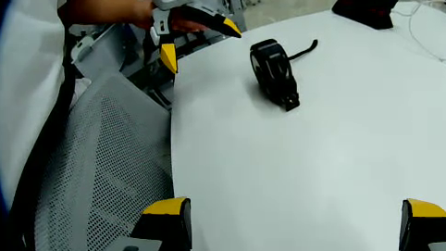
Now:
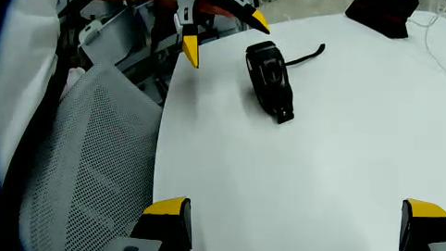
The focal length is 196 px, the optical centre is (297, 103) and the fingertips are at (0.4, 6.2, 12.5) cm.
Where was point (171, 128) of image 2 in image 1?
[183, 129]
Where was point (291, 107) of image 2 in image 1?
[296, 95]
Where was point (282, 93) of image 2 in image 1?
[287, 84]
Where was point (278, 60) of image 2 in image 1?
[282, 54]
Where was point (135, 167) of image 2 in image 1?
[150, 171]
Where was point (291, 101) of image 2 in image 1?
[296, 90]
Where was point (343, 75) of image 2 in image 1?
[338, 65]
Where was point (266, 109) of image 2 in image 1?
[273, 100]
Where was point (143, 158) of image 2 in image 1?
[158, 162]
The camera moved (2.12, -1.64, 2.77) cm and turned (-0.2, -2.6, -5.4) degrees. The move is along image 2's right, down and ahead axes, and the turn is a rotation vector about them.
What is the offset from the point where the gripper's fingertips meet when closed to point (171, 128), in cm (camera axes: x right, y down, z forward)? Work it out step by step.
Match in image 1: (183, 129)
Lens distortion: too large to triangulate
Estimated depth ≈ 26.5 cm
Right of the camera ≈ -20.0 cm
Down from the camera ≈ 3.9 cm
From the fingertips = (right, down, depth) − fingertips = (-20.0, 3.9, 26.5) − (0.4, 6.2, 12.5) = (-20.4, -2.3, 14.0) cm
Between the fingers? no
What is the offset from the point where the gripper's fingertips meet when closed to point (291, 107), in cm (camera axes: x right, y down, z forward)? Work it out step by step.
Match in image 1: (296, 95)
Lens distortion: small
Corrected for the turn = (296, 95) rotated by (0.2, 2.6, 5.4) degrees = (306, 95)
Shift in x = 306 − 291 = 15 px
Pixels from centre = 306 − 297 = 9 px
Depth = (focal length × move right − pixels from centre × move ahead) ÷ shift = (196 × 2.12 − 9 × 2.77) ÷ 15 = (415.52 − 24.93) ÷ 15 = 390.59 ÷ 15 = 26.0 cm
Right of the camera = (x − centre x) × depth ÷ focal length = (291 − 297) × 26.0 ÷ 196 = -0.8 cm
Down from the camera = (y − centre y) × depth ÷ focal length = (107 − 103) × 26.0 ÷ 196 = 0.5 cm
From the fingertips = (right, down, depth) − fingertips = (-0.8, 0.5, 26.0) − (0.4, 6.2, 12.5) = (-1.2, -5.7, 13.5) cm
Between the fingers? no
